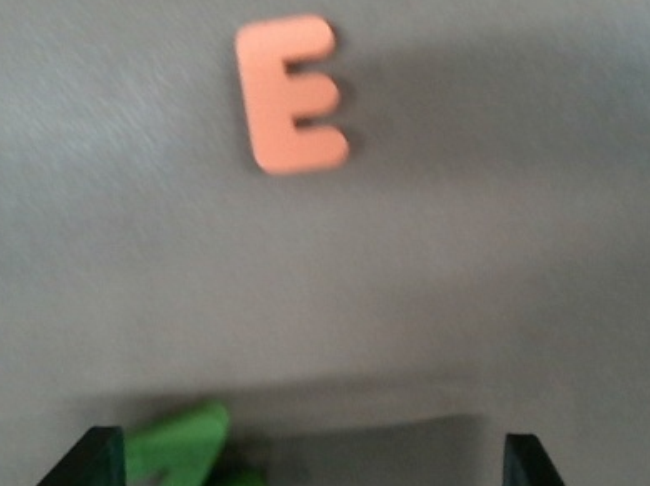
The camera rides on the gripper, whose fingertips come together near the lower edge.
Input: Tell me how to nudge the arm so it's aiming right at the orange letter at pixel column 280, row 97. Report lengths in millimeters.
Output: It needs 6 mm to the left and 91 mm up.
